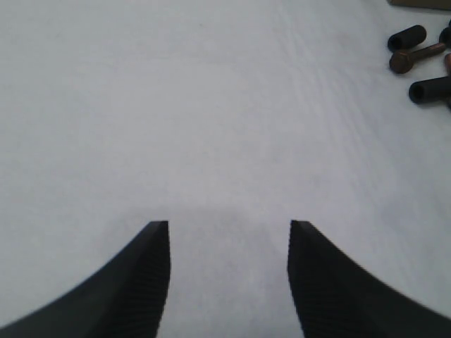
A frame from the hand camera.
<question>What would you say the width of the sleeve @ (406,36) is?
a: 0.7 inches
b: 1.4 inches</question>
<answer>a</answer>
<question>Tell me how long the sleeve @ (406,36) is, end to end.
a: 3.0 inches
b: 6.3 inches
c: 13.0 inches
d: 1.5 inches</question>
<answer>d</answer>
